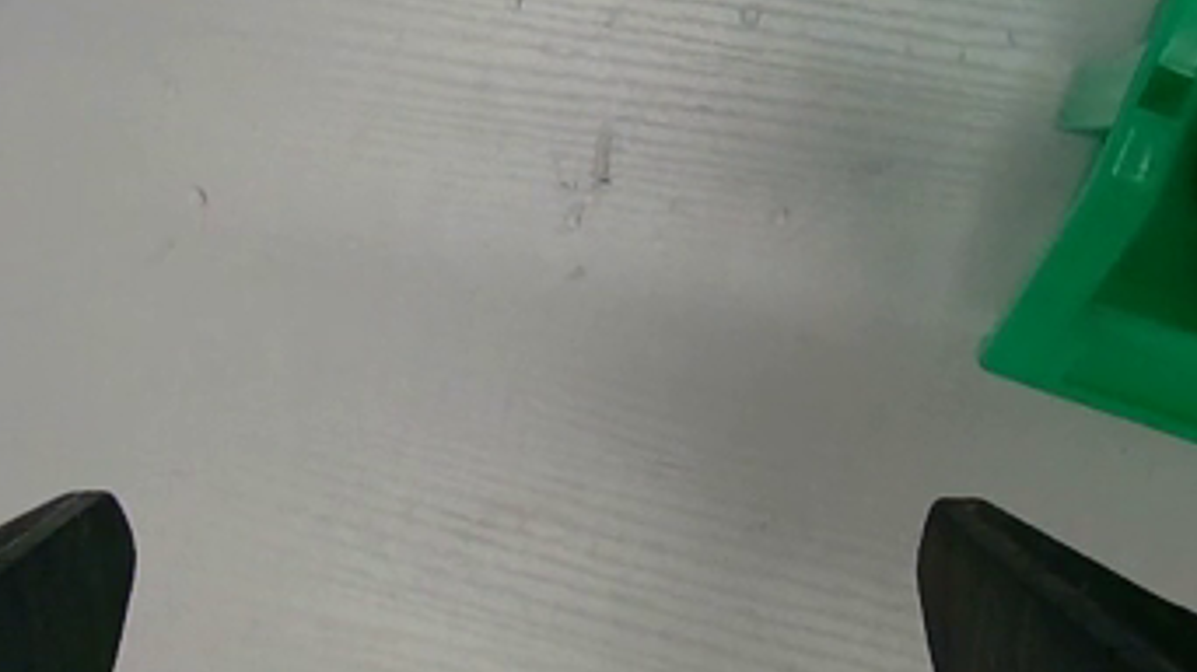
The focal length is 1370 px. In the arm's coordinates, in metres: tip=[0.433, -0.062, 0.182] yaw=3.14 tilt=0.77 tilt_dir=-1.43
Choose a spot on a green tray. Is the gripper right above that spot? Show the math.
Green tray: at (1128, 320)
Going straight down, the gripper lands at: (650, 356)
Offset right in the picture ≈ 0.091 m
Offset up in the picture ≈ 0.014 m
Picture right, in the arm's axes = (cos(yaw), sin(yaw)) = (cos(3.14), sin(3.14)) = (-1.000, 0.002)
Picture up, in the arm's axes = (-sin(yaw), cos(yaw)) = (-0.002, -1.000)
Move = offset right × picture right + offset up × picture up = 0.091 × (-1.000, 0.002) + 0.014 × (-0.002, -1.000) = (-0.091, -0.014) m
Goal = tip + move = (0.433, -0.062) + (-0.091, -0.014) = (0.342, -0.076) m
Length of the move = √((-0.091)² + (-0.014)²) = 0.092 m
Lined up (within 0.02 m)? 0.092 ≥ 0.02, so no
